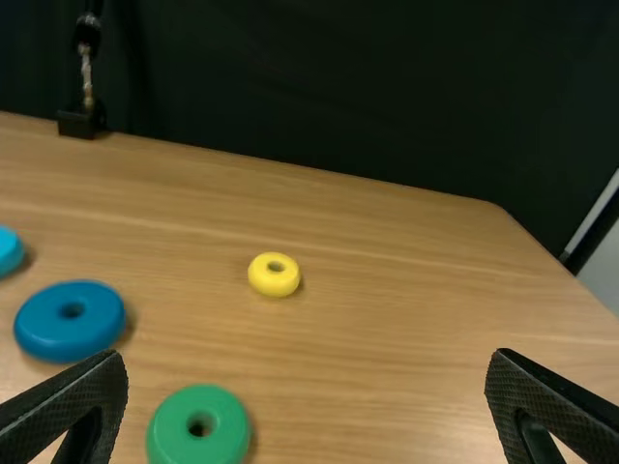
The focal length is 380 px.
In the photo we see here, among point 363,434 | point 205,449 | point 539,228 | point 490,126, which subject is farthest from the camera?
point 539,228

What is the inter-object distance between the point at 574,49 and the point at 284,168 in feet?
1.742

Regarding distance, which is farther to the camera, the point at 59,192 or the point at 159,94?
the point at 159,94

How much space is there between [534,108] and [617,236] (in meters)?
0.320

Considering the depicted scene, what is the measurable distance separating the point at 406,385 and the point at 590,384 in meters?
0.192

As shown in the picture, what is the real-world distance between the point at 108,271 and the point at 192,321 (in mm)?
93

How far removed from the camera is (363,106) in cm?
66.3

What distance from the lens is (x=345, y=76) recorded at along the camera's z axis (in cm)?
63.6

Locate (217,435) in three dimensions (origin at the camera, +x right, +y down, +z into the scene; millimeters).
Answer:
(-48, 112, 207)

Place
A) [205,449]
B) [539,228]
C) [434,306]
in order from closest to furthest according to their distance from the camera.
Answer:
[205,449], [434,306], [539,228]

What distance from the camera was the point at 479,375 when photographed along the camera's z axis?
32.2 cm

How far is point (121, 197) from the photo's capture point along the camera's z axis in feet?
1.394

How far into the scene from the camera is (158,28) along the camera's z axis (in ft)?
1.925

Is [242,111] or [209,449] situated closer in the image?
[209,449]

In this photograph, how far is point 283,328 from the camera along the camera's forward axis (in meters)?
0.317

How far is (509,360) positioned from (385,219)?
456mm

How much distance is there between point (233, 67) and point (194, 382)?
1.733ft

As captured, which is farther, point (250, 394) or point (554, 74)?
point (554, 74)

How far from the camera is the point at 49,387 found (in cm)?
7.2

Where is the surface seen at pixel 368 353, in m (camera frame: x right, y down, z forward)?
(0.054, 0.100, 0.314)

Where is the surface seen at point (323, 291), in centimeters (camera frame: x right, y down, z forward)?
(2.0, 5.7, 37.0)

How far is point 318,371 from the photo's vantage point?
288 mm

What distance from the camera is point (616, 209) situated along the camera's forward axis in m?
0.729
